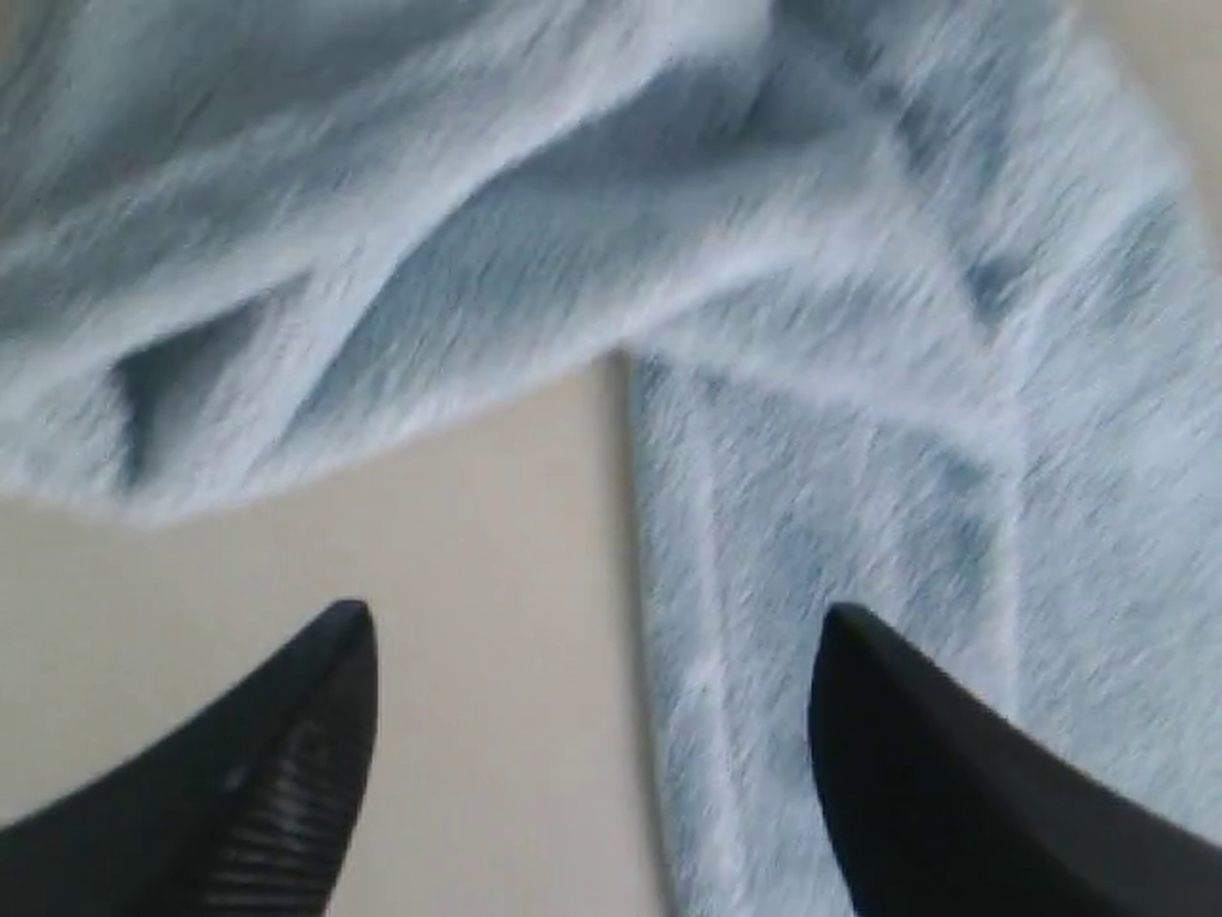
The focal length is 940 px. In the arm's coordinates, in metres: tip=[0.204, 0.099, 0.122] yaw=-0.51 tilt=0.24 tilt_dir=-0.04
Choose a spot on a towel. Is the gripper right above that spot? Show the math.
Towel: at (860, 497)
Going straight down, the gripper lands at: (491, 422)
Error right in the picture ≈ 0.105 m
Error up in the picture ≈ -0.026 m
Picture right, in the arm's axes = (cos(yaw), sin(yaw)) = (cos(-0.51), sin(-0.51)) = (0.873, -0.488)
Picture up, in the arm's axes = (-sin(yaw), cos(yaw)) = (0.488, 0.873)
Move = error right · picture right + error up · picture up = 0.105 · (0.873, -0.488) + (-0.026) · (0.488, 0.873) = (0.079, -0.074) m
Goal = tip + move = (0.204, 0.099) + (0.079, -0.074) = (0.283, 0.025) m
Length of the move = √(0.079² + (-0.074)²) = 0.108 m
Lined up (within 0.02 m)? 0.108 ≥ 0.02, so no
